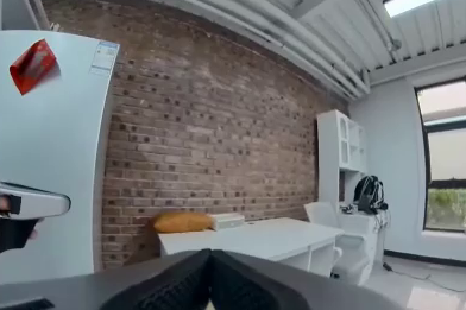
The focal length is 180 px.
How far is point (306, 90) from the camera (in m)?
2.01
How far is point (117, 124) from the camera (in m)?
1.03
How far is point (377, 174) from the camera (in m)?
2.19
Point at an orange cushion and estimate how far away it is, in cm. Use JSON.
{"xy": [168, 222], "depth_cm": 98.2}
